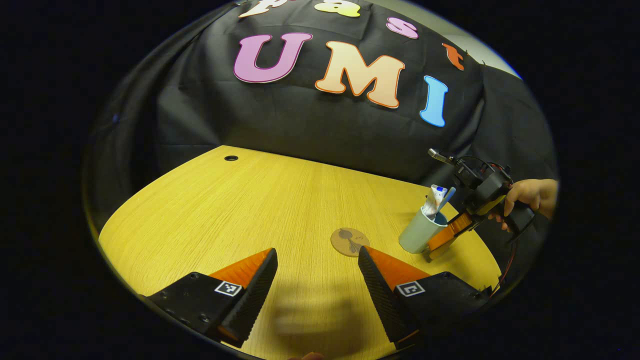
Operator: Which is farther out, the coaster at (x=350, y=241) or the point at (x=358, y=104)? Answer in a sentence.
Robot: It's the point at (x=358, y=104).
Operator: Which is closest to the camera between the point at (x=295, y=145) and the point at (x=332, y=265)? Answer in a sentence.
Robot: The point at (x=332, y=265) is closer.
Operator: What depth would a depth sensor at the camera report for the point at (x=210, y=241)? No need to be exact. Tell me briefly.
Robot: About 21 centimeters.
